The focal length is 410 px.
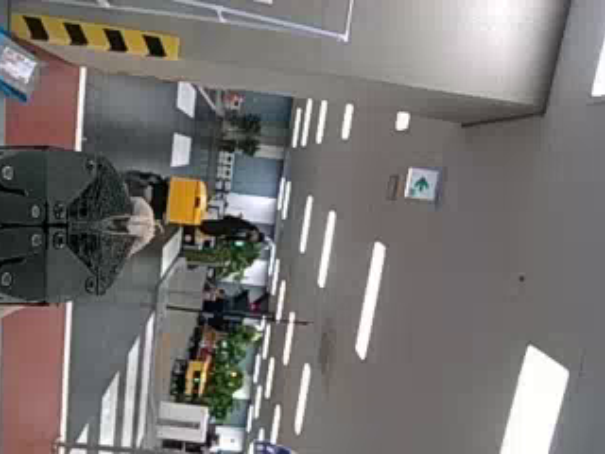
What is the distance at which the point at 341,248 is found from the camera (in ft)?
19.35

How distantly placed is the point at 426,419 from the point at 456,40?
2.48m

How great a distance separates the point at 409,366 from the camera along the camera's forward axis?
3381 millimetres

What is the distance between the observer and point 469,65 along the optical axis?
2.10 metres

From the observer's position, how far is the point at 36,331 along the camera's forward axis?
8.180 ft

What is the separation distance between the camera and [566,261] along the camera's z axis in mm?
1951

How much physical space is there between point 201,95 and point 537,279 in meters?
8.12

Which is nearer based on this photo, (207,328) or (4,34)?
(4,34)

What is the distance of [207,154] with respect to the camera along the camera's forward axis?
35.482ft

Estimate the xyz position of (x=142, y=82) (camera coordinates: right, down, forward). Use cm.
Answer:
(-171.4, -155.0, 423.4)

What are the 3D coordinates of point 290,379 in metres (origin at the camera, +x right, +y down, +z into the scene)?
(-0.274, 3.160, 8.503)

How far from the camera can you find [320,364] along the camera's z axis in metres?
6.23

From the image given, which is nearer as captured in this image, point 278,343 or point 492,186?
point 492,186

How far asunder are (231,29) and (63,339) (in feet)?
8.31

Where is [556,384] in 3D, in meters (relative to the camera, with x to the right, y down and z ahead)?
(1.132, 0.708, 1.921)

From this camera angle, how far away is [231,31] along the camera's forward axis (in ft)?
6.31

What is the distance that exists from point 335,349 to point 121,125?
383.0cm

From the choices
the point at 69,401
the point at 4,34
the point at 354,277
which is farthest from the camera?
the point at 354,277

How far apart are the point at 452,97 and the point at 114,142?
283.5 centimetres

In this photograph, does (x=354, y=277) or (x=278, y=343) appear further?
(x=278, y=343)

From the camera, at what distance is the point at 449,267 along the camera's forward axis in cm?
295.5

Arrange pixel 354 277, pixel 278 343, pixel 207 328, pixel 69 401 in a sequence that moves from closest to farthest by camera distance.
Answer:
1. pixel 69 401
2. pixel 354 277
3. pixel 278 343
4. pixel 207 328

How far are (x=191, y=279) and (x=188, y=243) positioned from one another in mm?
1284
